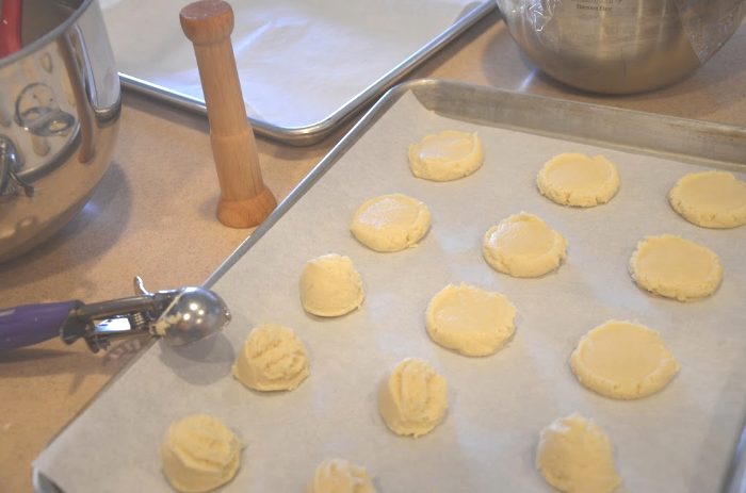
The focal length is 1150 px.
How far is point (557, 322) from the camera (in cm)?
68.5
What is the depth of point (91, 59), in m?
0.671
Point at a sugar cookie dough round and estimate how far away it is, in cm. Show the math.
Position in the image: (622, 361)
Opposite edges: (570, 356), (678, 366)
Apparent size = √((678 - 570)² + (366 - 356)²) = 108 px
True size ≈ 6.1 cm
Distance from the camera = focal length · true size / apparent size = 1150 · 6.1 / 108 = 65.0 cm
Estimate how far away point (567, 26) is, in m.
0.779
